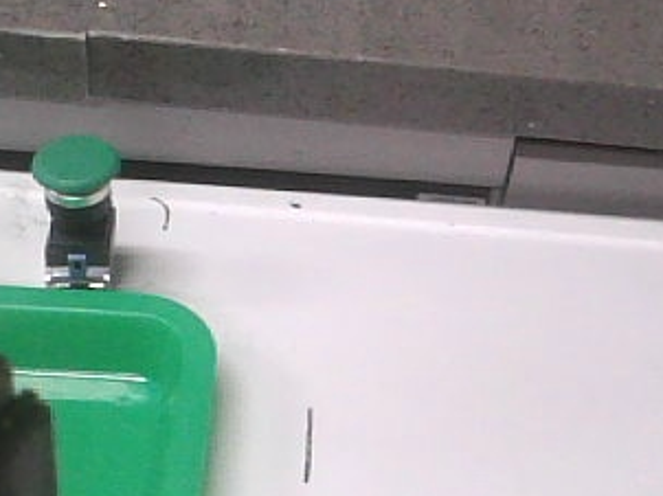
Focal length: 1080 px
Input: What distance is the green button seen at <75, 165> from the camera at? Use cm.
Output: 48.4 cm
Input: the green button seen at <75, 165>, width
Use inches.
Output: 1.5 in
